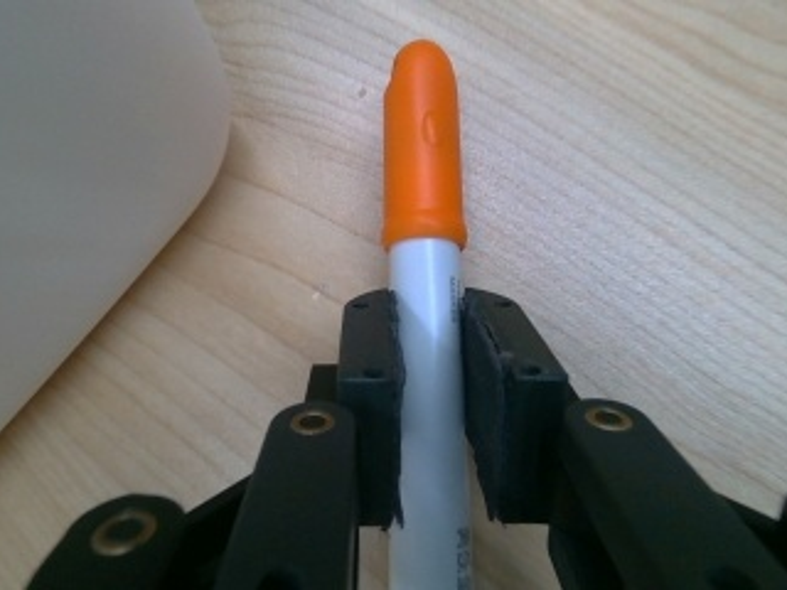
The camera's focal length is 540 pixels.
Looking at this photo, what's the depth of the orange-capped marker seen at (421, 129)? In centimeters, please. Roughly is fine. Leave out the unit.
10
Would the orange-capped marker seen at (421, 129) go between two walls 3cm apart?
yes
